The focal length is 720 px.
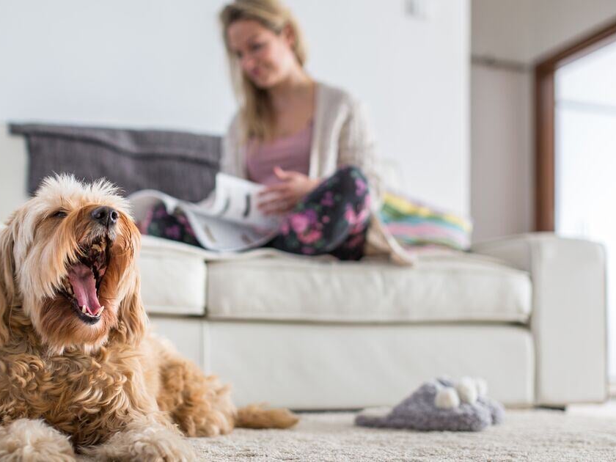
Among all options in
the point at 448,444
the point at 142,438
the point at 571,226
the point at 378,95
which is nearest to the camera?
the point at 142,438

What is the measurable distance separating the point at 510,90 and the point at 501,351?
169 inches

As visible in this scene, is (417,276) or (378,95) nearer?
(417,276)

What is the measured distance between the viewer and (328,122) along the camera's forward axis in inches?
102

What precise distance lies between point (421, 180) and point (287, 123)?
4.73 feet

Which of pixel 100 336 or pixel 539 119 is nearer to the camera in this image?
pixel 100 336

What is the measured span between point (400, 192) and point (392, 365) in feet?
3.34

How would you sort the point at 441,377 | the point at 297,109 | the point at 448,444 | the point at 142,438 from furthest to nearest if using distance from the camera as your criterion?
the point at 297,109 > the point at 441,377 > the point at 448,444 > the point at 142,438

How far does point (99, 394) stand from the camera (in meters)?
1.21

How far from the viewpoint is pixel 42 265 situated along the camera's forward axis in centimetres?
113

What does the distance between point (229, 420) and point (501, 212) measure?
16.5 feet

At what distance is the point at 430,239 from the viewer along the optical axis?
287 cm

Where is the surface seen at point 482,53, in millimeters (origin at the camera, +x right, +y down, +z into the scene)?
(1474, -1510, 6183)

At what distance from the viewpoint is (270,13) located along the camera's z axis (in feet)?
8.69

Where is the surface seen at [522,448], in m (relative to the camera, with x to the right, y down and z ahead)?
(0.42, 0.43, 1.45)

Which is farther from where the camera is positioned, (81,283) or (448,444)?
(448,444)

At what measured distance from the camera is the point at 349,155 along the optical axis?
2619mm

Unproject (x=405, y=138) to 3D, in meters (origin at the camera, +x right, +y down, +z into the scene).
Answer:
(0.54, -0.51, 3.98)

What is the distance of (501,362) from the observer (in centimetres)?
240

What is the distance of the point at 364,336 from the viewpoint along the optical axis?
224 centimetres

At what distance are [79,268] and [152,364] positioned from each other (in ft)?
0.90

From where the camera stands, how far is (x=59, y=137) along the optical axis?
2807 millimetres

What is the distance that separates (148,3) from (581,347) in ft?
8.05
